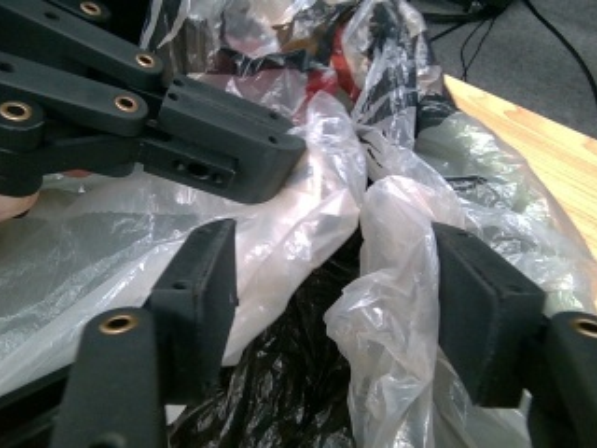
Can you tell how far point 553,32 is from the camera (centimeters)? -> Around 133.6 cm.
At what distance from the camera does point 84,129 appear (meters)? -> Around 0.094 m.
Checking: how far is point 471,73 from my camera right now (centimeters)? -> 131.0 cm.
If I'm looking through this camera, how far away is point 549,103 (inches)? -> Close to 47.0 in.
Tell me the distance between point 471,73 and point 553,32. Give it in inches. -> That's roughly 12.6 in.
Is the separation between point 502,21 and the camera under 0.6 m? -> nope
